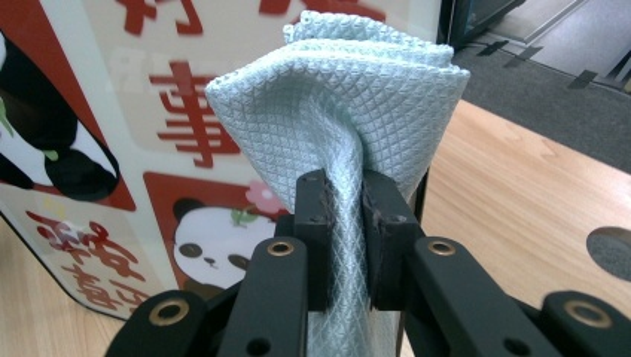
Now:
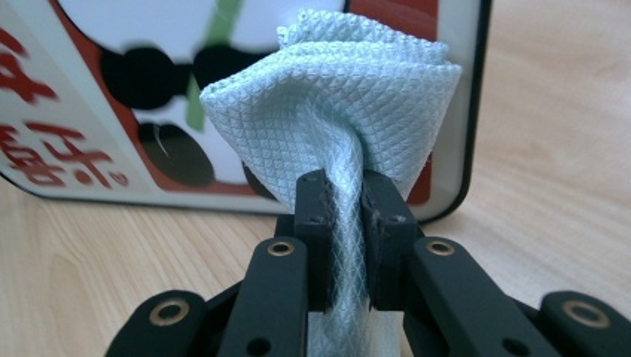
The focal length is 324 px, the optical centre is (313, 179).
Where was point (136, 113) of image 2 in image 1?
hidden
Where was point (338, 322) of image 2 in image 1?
moved
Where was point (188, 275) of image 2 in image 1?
out of view
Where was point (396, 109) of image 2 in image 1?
moved
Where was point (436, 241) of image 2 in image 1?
on the gripper
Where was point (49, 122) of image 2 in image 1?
[130, 286]
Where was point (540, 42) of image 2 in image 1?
hidden
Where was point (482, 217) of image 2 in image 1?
out of view
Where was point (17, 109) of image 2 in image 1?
[109, 274]
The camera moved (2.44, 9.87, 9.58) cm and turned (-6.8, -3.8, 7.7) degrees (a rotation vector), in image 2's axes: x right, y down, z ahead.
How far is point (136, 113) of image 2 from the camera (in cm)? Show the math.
Same point in image 1: hidden, so can't triangulate
Estimated depth: about 14.2 cm
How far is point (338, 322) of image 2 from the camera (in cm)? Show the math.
Same point in image 1: it moved, so can't triangulate
Estimated depth: about 8.0 cm
